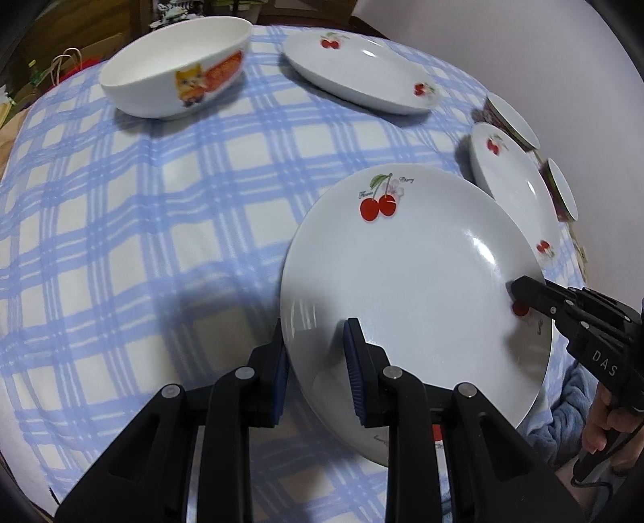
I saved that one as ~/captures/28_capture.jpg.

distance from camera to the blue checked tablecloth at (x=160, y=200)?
roughly 13 cm
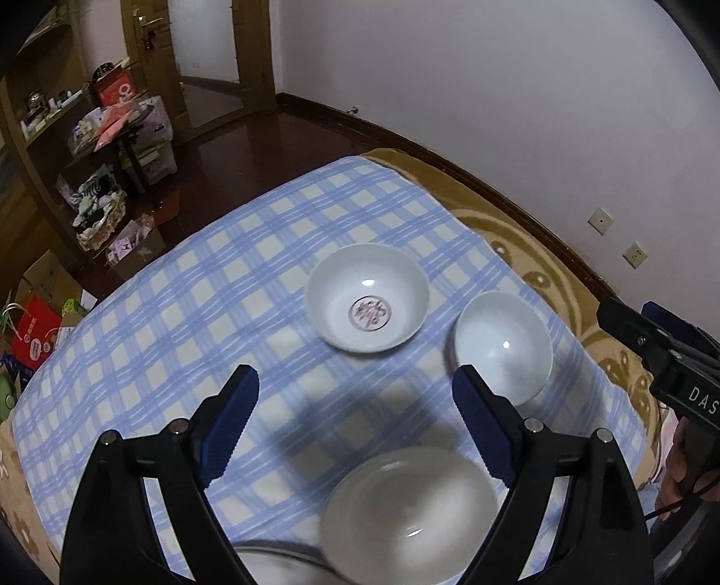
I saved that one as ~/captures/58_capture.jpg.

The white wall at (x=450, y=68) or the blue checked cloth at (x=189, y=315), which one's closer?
the blue checked cloth
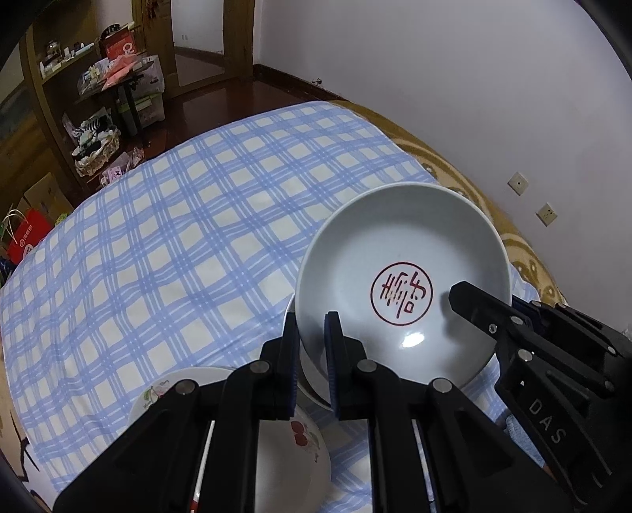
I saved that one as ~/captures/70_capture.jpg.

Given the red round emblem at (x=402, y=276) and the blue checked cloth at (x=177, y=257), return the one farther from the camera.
the blue checked cloth
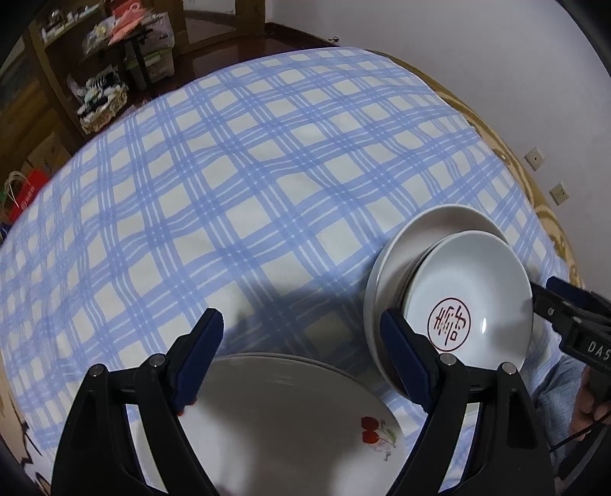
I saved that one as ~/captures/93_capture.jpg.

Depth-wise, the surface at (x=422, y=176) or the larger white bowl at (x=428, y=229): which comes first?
the larger white bowl at (x=428, y=229)
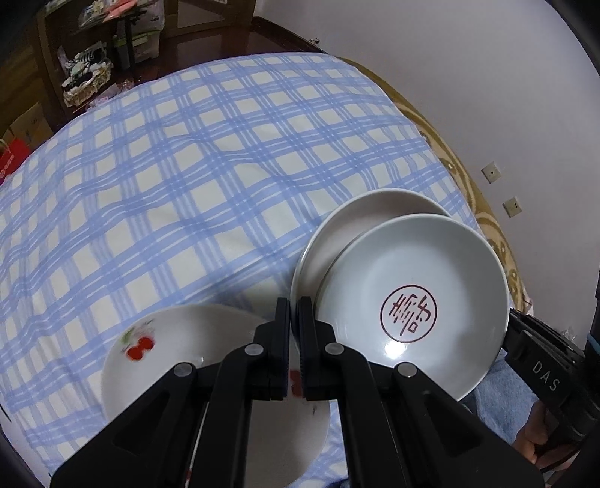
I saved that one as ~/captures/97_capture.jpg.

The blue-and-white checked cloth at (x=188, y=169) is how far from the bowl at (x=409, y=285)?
roughly 23 cm
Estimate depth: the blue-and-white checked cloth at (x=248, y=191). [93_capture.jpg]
roughly 19 cm
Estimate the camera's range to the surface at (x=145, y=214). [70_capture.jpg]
roughly 28 cm
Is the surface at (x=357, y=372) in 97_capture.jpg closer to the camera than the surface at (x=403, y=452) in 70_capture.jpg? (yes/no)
no
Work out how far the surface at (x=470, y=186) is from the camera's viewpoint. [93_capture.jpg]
roughly 22 cm
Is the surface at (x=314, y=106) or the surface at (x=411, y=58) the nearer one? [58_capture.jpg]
the surface at (x=411, y=58)
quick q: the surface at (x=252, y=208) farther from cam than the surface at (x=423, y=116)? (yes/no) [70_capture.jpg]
no
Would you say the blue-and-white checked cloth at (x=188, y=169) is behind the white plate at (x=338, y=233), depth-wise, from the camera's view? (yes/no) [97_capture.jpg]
yes
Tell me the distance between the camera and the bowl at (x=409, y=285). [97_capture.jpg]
roughly 13 cm
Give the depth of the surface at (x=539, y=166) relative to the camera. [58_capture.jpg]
roughly 81 cm
